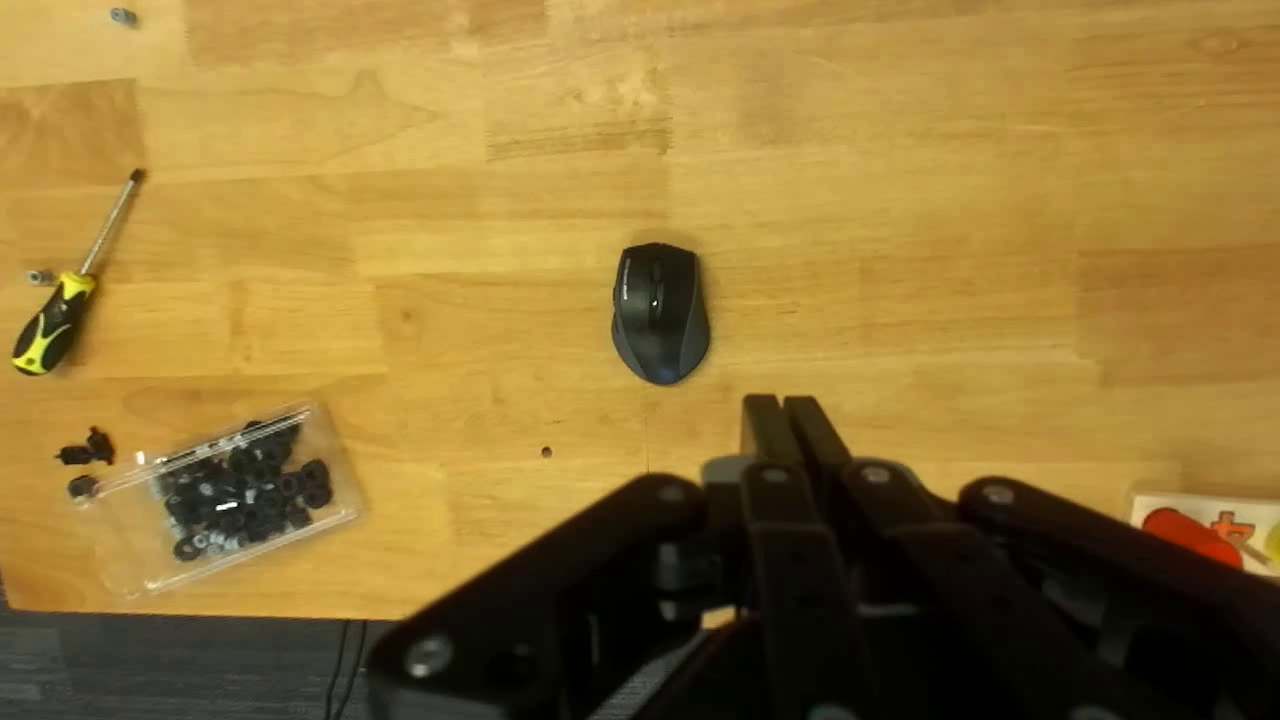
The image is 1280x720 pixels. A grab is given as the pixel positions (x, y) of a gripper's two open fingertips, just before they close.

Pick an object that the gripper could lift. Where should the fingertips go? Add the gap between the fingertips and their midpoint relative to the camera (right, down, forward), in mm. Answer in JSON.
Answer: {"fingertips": [[603, 306], [724, 328]], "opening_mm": 90, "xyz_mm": [16, -34, 539]}

